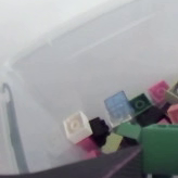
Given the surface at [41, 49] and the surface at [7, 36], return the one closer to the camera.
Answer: The surface at [41, 49]
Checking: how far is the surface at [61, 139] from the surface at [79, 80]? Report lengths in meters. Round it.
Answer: 0.08 meters
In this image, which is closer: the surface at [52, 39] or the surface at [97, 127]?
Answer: The surface at [52, 39]
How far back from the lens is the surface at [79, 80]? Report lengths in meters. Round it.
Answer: 0.32 meters
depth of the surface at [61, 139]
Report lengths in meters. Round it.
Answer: 0.33 meters
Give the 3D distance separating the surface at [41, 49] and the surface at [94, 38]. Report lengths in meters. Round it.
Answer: 0.07 meters
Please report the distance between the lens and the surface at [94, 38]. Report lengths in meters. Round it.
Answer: 0.29 meters
